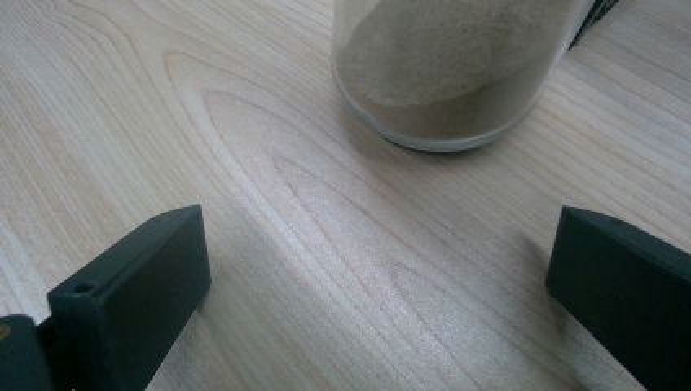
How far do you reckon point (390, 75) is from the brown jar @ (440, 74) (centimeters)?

1.5

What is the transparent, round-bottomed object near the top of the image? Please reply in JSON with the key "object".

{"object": "clear container holding a greyish-brown powdery material"}

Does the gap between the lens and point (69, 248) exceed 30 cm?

No

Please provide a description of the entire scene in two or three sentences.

A clear container partly filled with a fine, greyish-brown powder or granular material stands on a light wood-grain surface, with its upper part cut off by the frame. Two dark gripper fingers extend into view from the lower left and the right. A small part of a dark object is also visible at the upper right, behind the container.

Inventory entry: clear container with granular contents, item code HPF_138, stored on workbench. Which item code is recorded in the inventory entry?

HPF_138

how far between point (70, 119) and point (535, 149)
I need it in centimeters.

17.0

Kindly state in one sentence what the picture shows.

The picture shows a robot gripper's two dark fingers above a pale wood-grain surface on which a clear container of powdery material stands.

